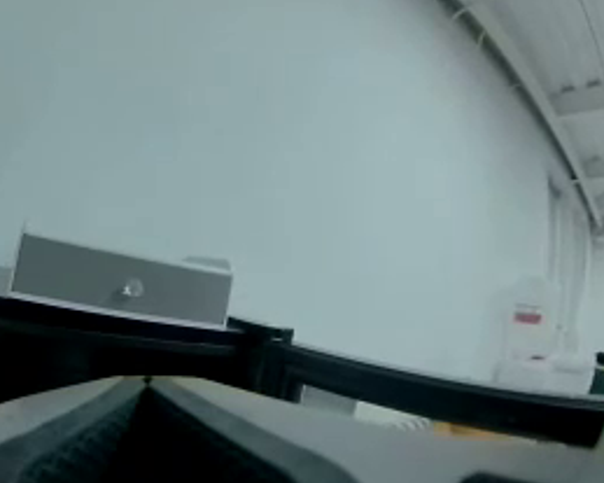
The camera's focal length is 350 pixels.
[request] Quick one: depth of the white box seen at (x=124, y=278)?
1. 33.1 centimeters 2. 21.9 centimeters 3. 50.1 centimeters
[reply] 1
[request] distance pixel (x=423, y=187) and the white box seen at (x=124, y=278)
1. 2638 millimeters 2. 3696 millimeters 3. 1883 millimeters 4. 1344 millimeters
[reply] 4
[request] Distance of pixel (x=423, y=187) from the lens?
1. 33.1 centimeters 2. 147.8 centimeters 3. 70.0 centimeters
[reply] 2
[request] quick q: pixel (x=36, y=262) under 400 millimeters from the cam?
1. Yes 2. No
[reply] 1
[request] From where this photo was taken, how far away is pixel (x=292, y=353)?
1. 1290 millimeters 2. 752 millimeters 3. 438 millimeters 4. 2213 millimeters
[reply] 3
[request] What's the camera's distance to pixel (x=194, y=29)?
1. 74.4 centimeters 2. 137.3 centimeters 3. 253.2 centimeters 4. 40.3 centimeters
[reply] 1
